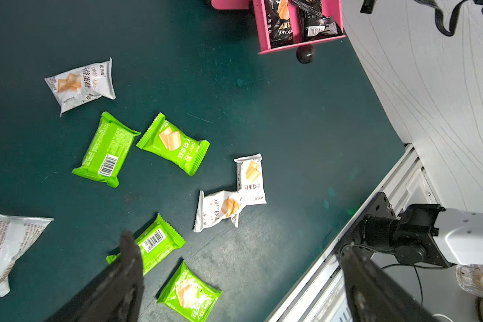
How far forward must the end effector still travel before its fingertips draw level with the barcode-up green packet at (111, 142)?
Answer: 7.5 in ahead.
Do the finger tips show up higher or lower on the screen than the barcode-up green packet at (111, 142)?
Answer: In the photo, the finger tips appear lower than the barcode-up green packet at (111, 142).
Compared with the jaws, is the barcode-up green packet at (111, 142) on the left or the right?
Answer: I'm going with left.
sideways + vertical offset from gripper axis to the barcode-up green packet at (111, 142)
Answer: Move 6.7 in to the left and 2.1 in down.
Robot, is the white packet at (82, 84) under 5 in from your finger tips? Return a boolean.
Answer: False
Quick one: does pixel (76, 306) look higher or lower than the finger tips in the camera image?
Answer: In the camera image, pixel (76, 306) appears lower than the finger tips.
